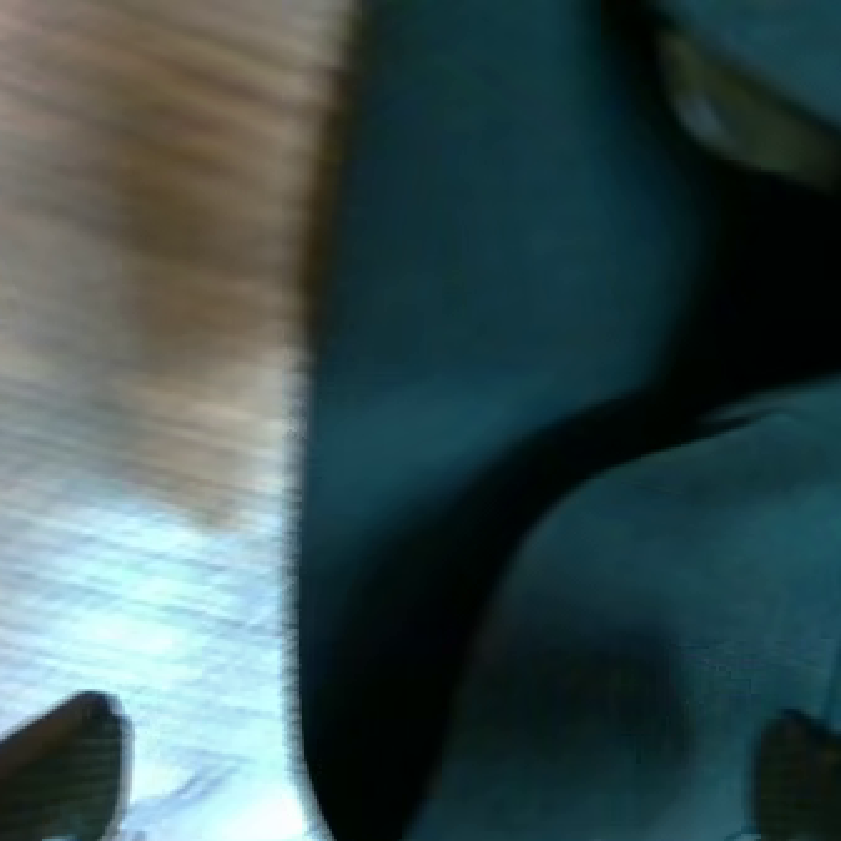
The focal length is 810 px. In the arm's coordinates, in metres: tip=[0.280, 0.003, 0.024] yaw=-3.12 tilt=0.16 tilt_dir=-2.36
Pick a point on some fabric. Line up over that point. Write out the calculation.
Fabric: at (700, 400)
Where the gripper would land: (432, 706)
Offset right in the picture ≈ 0.038 m
Offset up in the picture ≈ 0.033 m
Picture right, in the arm's axes = (cos(yaw), sin(yaw)) = (cos(-3.12), sin(-3.12)) = (-1.000, -0.022)
Picture up, in the arm's axes = (-sin(yaw), cos(yaw)) = (0.022, -1.000)
Move = offset right × picture right + offset up × picture up = 0.038 × (-1.000, -0.022) + 0.033 × (0.022, -1.000) = (-0.037, -0.034) m
Goal = tip + move = (0.280, 0.003) + (-0.037, -0.034) = (0.243, -0.031) m
Distance to move = √((-0.037)² + (-0.034)²) = 0.050 m
Lined up to begin with (within 0.02 m)? 0.050 ≥ 0.02, so no
